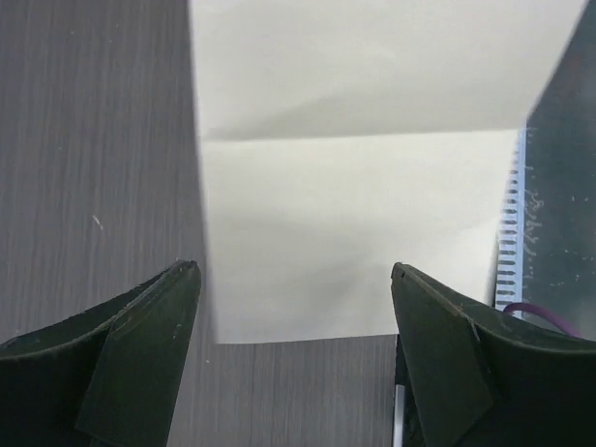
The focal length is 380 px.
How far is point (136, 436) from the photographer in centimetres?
9.3

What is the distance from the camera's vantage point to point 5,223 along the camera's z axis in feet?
1.627

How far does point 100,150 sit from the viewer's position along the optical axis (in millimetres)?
482

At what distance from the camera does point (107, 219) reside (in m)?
0.476

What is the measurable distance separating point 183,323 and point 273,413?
1.168ft

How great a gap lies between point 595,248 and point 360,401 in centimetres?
30.1

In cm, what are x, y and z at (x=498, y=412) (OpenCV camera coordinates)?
(3.8, 3.5, 7.0)

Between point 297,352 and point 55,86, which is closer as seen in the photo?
point 297,352

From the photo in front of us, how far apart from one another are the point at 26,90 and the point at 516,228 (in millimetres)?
631

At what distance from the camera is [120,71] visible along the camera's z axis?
1.590 feet

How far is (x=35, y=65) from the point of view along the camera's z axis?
0.502 m

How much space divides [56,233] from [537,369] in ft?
1.801

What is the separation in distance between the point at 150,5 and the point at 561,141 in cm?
51.8

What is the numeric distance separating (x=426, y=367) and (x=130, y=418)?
7.9 cm

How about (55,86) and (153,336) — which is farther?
(55,86)

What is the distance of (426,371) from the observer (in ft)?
0.357

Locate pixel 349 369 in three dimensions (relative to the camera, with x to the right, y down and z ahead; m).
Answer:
(0.058, 0.164, 0.425)

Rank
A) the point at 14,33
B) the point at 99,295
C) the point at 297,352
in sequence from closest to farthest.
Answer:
the point at 297,352
the point at 99,295
the point at 14,33

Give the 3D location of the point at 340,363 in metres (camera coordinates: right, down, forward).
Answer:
(0.048, 0.158, 0.427)

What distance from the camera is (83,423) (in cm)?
7.0

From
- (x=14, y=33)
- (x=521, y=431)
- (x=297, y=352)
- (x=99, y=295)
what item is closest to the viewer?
(x=521, y=431)

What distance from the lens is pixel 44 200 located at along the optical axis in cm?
49.0

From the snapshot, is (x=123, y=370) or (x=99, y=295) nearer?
(x=123, y=370)
